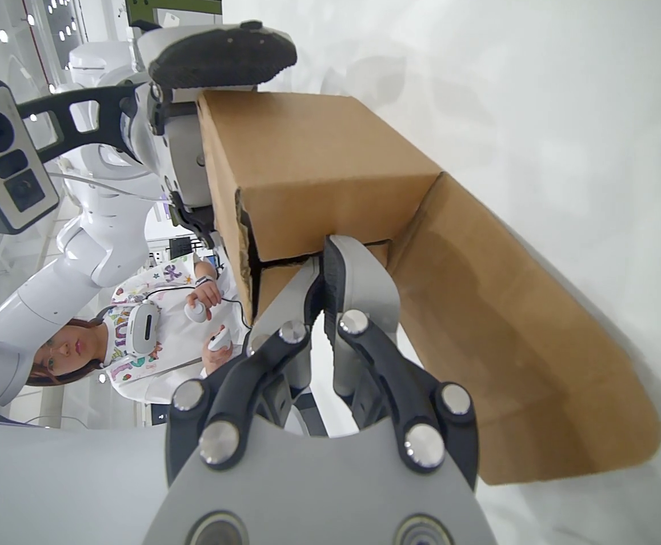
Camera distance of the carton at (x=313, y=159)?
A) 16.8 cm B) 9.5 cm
B
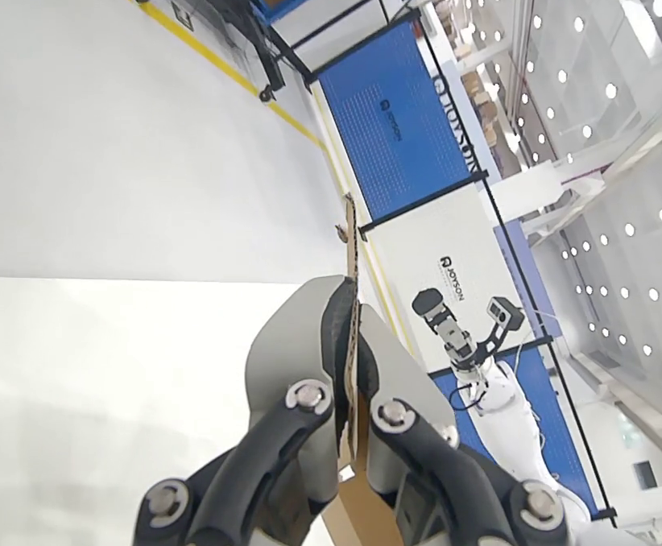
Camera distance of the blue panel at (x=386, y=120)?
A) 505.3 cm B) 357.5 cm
B
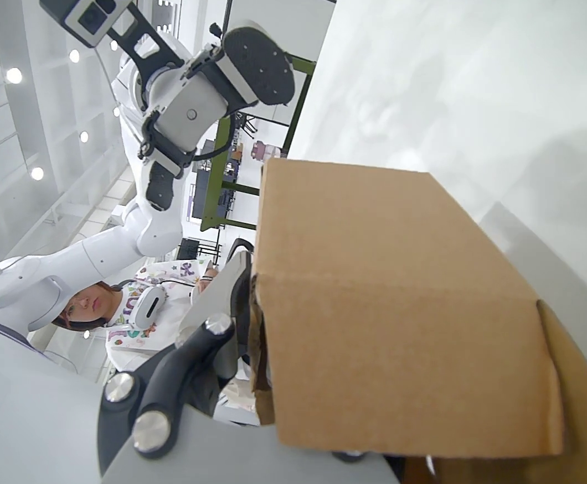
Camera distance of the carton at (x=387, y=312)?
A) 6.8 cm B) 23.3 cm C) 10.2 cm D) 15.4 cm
A
